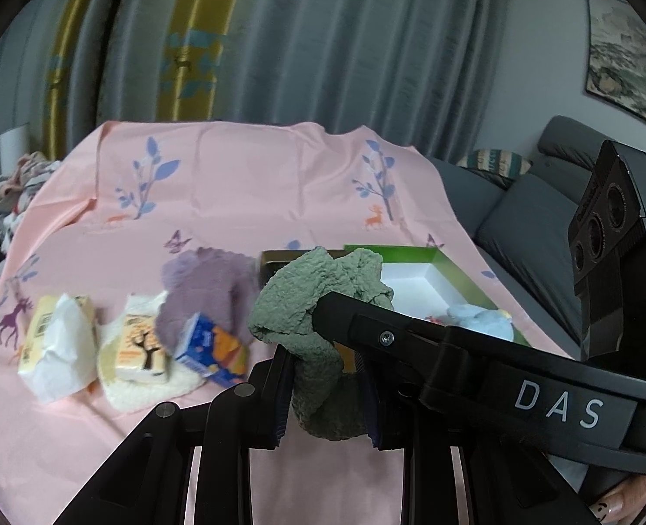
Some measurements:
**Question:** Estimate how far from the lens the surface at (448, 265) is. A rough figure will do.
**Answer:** Maybe 44 centimetres.

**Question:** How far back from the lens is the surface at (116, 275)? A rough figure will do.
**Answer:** Depth: 33 centimetres.

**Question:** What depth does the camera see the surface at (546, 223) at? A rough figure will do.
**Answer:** Approximately 63 centimetres.

